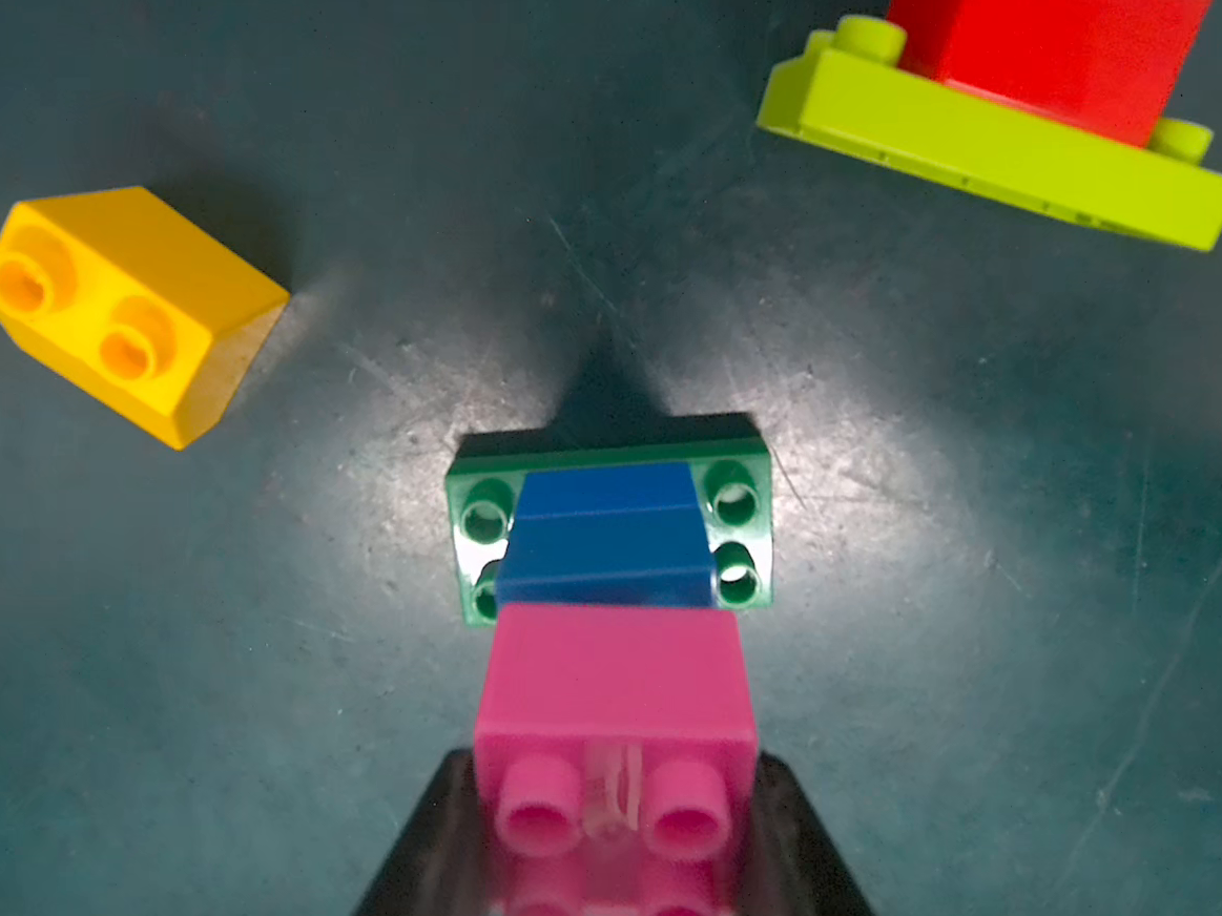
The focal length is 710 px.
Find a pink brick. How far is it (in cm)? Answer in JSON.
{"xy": [618, 744], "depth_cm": 7.8}
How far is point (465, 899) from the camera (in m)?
0.074
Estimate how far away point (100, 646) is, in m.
0.156
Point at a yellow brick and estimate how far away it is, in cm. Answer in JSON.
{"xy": [141, 310], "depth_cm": 10.6}
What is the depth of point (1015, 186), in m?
0.096
